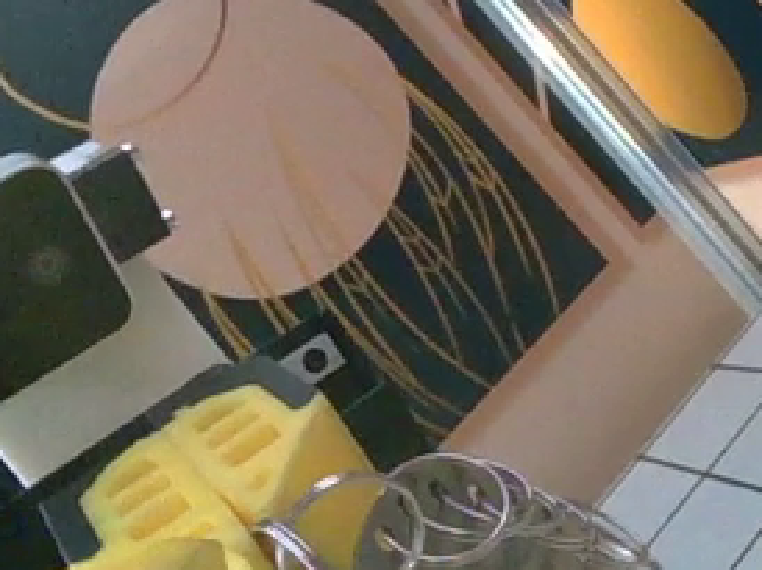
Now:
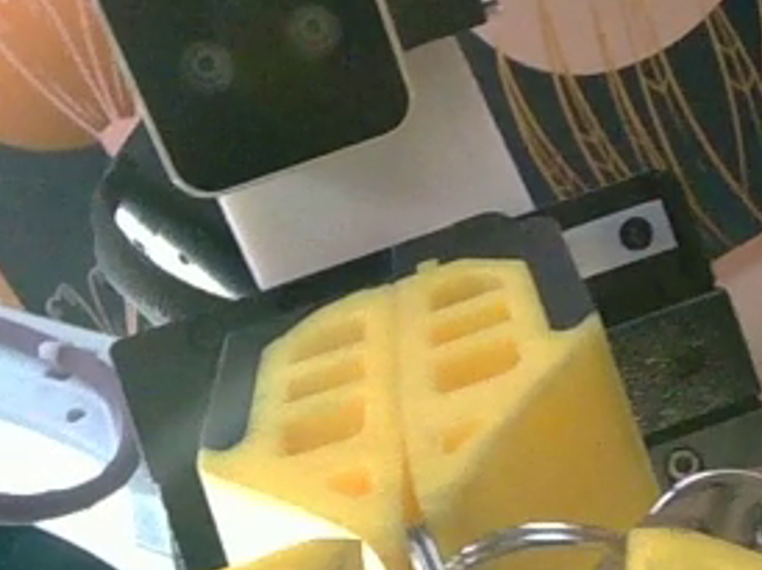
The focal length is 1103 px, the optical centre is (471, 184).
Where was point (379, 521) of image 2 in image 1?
moved
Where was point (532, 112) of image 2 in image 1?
[249, 339]
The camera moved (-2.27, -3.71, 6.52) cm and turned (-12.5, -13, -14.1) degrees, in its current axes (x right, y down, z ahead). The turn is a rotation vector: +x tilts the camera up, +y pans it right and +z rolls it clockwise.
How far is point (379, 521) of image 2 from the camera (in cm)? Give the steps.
In image 1: it moved, so can't triangulate
Estimated depth ≈ 10.7 cm
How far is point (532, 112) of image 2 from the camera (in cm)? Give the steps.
In image 1: (249, 339)
Lens distortion: small
Corrected for the turn = (249, 339) rotated by (12.5, 13, 14.1) degrees = (500, 71)
Shift in y = 71 - 112 = -41 px
Pixels from centre = 71 - 184 = -113 px
Depth = (focal length * move down - pixels from centre * move ahead) / shift = (1103 * (-3.71) - (-113) * 6.52) / (-41) = (-4092.13 - (-736.76)) / (-41) = -3355.37 / (-41) = 81.8 cm
